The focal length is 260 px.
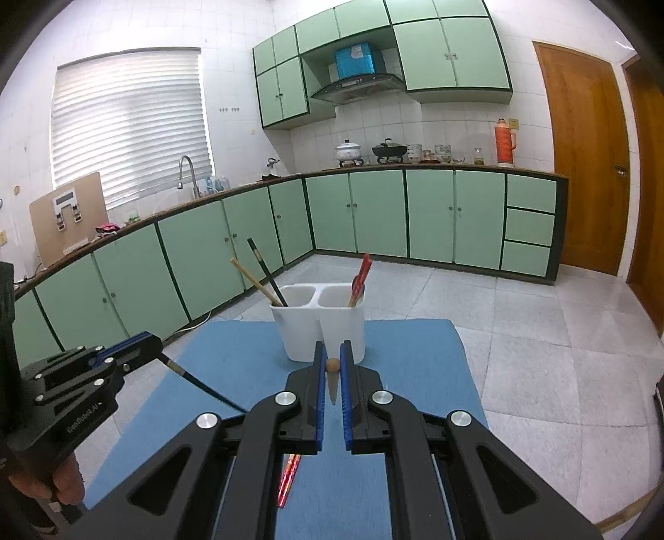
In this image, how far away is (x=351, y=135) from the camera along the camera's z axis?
7.374 feet

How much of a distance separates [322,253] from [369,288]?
87.4cm

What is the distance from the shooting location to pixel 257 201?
177.9 cm

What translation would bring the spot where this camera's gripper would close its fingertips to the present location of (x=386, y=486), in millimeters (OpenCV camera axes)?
(62, 196, 88)

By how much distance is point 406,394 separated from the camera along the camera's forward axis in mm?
340

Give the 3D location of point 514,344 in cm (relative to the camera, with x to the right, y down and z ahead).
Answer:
(89.4, 29.9, 98.6)

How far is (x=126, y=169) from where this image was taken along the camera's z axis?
1283 millimetres

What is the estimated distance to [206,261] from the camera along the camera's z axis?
4.941 feet

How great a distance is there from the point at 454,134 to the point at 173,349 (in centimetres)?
265.9

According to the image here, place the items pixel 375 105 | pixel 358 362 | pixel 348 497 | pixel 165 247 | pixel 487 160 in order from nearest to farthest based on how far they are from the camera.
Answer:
1. pixel 348 497
2. pixel 358 362
3. pixel 165 247
4. pixel 487 160
5. pixel 375 105

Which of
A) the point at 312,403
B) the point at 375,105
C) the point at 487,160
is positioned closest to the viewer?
the point at 312,403

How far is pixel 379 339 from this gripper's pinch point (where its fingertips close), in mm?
358

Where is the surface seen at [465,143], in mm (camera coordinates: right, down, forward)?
(1129, -1182, 1712)

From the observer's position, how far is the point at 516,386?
0.781 metres

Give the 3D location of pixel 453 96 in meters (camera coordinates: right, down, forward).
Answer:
(0.927, -1.424, 1.390)

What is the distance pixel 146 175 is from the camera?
1.430 metres

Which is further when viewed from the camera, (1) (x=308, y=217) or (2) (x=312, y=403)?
(1) (x=308, y=217)

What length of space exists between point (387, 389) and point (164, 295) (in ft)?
4.751

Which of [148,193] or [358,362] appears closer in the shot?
[358,362]

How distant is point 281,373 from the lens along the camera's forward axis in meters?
0.417

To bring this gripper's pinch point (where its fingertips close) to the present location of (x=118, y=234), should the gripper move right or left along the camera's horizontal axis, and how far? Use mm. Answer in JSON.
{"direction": "left", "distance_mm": 1152}

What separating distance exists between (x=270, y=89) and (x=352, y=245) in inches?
71.18

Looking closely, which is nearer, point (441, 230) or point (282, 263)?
point (441, 230)

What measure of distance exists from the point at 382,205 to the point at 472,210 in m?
0.693

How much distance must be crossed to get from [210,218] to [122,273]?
0.672m

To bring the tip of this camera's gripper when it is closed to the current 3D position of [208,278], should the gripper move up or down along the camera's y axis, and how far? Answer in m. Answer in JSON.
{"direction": "up", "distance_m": 0.063}

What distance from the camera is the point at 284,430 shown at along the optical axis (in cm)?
6.4
